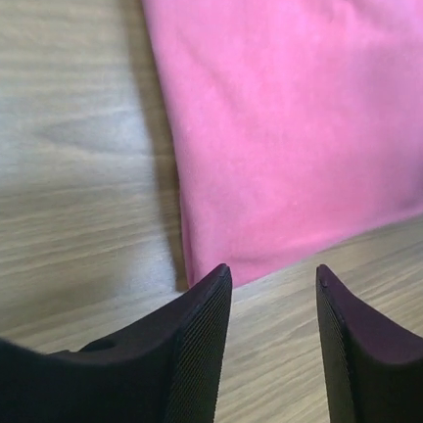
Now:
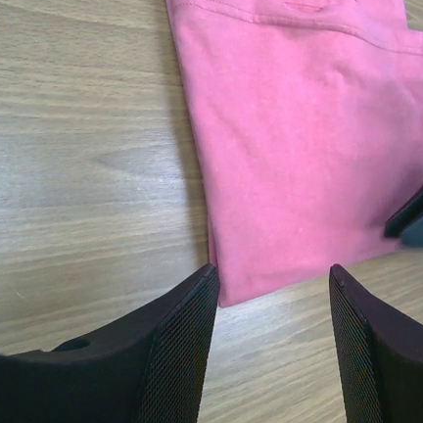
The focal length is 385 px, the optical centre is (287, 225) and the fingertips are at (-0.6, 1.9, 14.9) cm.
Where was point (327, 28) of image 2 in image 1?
out of view
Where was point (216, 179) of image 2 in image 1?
[190, 142]
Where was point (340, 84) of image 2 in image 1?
[349, 18]
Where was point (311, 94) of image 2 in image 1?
[314, 30]
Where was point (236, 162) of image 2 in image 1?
[216, 118]
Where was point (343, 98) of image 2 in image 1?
[352, 36]
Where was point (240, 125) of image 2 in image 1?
[221, 69]
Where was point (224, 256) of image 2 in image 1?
[200, 240]
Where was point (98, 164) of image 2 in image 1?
[42, 140]
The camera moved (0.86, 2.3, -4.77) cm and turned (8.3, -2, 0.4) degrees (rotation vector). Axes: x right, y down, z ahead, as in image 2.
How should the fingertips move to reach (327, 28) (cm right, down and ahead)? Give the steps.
Same point in image 1: out of view, so can't triangulate
Depth by eye ≈ 30.0 cm
Right of the camera = (x - centre x) * depth / focal length = (327 - 287) * 30.0 / 385 = 3.1 cm
Down from the camera = (y - centre y) * depth / focal length = (28 - 225) * 30.0 / 385 = -15.4 cm
Offset = (right, down, depth) - fingertips = (3.1, -15.4, 30.0) - (-0.6, 1.9, 14.9) = (3.7, -17.3, 15.1) cm
Between the fingers? no
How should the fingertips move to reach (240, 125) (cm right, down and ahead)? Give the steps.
Same point in image 1: (221, 69)
Lens distortion: small
With the camera's turn undone = (221, 69) rotated by (-8.3, 2, -0.4) degrees = (237, 132)
Parallax in y = 132 - 125 = 7 px, too small to triangulate
Depth by eye ≈ 26.2 cm
Right of the camera = (x - centre x) * depth / focal length = (240 - 287) * 26.2 / 385 = -3.2 cm
Down from the camera = (y - centre y) * depth / focal length = (125 - 225) * 26.2 / 385 = -6.8 cm
Offset = (right, down, depth) - fingertips = (-3.2, -6.8, 26.2) - (-0.6, 1.9, 14.9) = (-2.6, -8.7, 11.3) cm
Between the fingers? no
